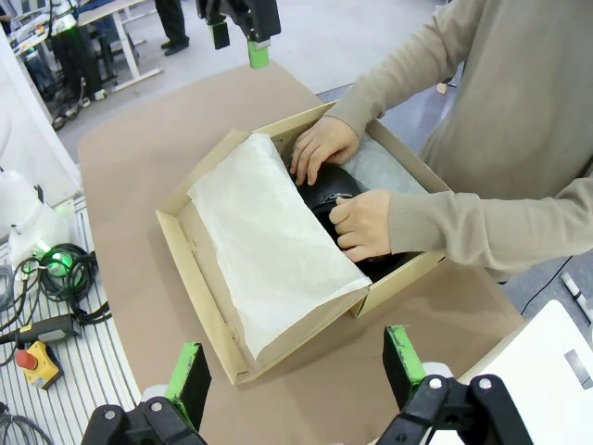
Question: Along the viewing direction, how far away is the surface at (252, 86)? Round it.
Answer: around 81 cm

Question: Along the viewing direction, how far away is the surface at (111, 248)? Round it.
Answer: around 62 cm

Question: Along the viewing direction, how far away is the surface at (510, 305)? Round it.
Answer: around 44 cm

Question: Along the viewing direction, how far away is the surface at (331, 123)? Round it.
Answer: around 49 cm

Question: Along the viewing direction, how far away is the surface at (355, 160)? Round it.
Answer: around 54 cm

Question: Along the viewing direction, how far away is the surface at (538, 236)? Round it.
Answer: around 32 cm

